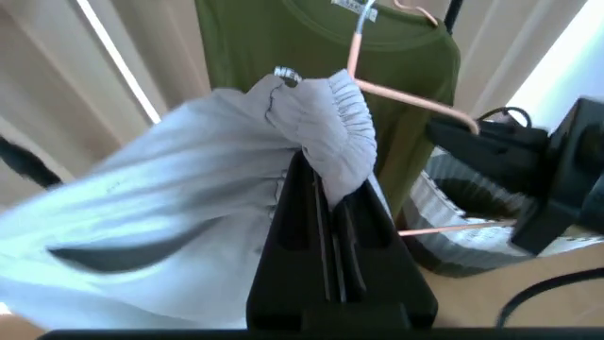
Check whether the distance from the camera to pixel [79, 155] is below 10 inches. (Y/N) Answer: N
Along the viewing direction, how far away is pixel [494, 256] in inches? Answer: 34.3 inches
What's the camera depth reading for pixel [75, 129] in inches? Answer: 25.7 inches
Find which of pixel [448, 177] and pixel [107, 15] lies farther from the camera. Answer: Pixel [448, 177]
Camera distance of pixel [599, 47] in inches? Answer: 39.3 inches
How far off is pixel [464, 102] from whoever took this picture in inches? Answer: 41.8 inches
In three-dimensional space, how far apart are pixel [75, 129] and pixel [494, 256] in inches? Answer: 43.6 inches
